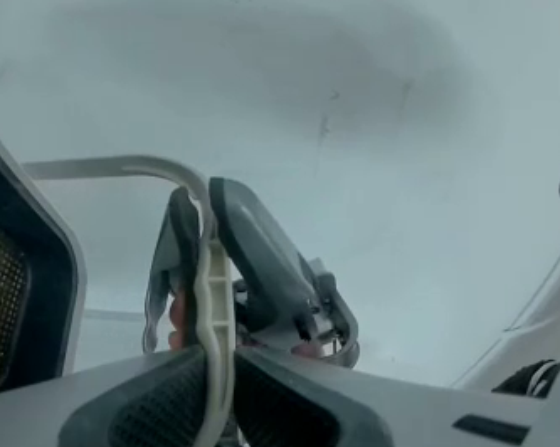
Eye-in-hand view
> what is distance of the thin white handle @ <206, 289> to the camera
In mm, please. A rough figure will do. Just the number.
107
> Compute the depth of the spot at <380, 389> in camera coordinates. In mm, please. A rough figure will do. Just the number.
74
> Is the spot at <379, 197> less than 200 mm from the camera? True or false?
False
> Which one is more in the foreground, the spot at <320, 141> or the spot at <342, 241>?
spot at <320, 141>
